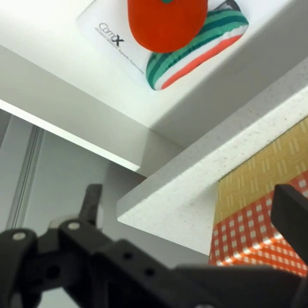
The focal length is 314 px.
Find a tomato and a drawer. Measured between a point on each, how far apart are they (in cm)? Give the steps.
Tomato: at (167, 24), depth ≈ 31.3 cm
Drawer: at (34, 81), depth ≈ 41.3 cm
Offset across the image ≈ 16.5 cm
Depth offset = 41.3 − 31.3 = 10.0 cm
Total distance = √(offset across the image² + depth offset²) = √(16.5² + 10.0²) = 19.3 cm
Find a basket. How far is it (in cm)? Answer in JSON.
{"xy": [303, 149], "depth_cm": 26.3}
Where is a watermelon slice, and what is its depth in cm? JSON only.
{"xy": [197, 53], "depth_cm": 36.3}
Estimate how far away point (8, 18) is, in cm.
38.3
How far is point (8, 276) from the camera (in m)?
0.090
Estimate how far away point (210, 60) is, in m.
0.432
